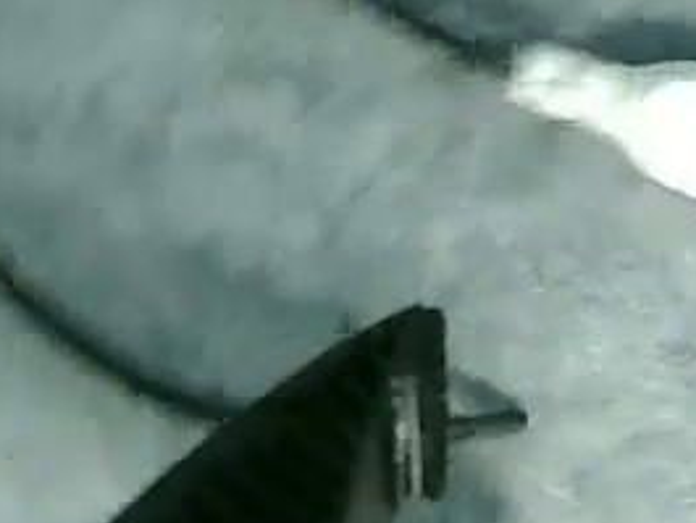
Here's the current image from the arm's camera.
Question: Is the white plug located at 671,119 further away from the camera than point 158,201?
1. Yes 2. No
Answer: 2

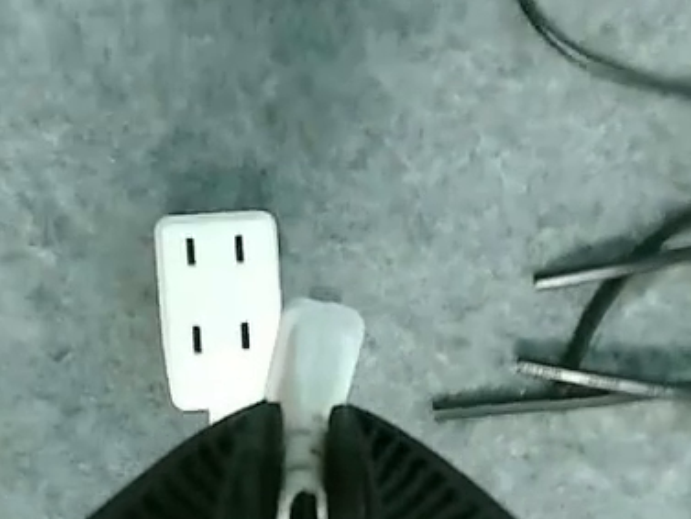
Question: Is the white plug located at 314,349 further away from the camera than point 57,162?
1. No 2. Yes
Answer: 1

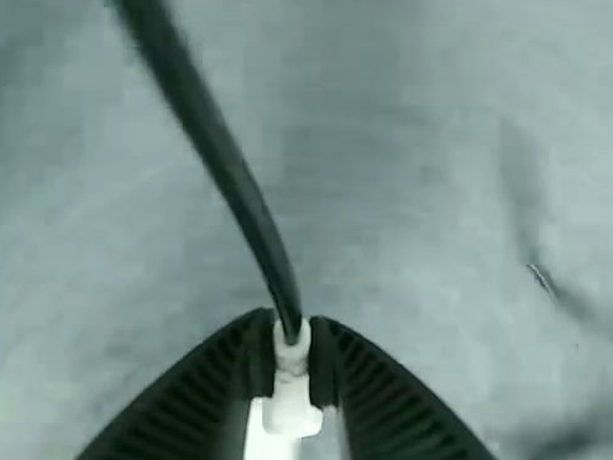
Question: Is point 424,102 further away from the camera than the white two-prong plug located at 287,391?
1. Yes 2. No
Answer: 1

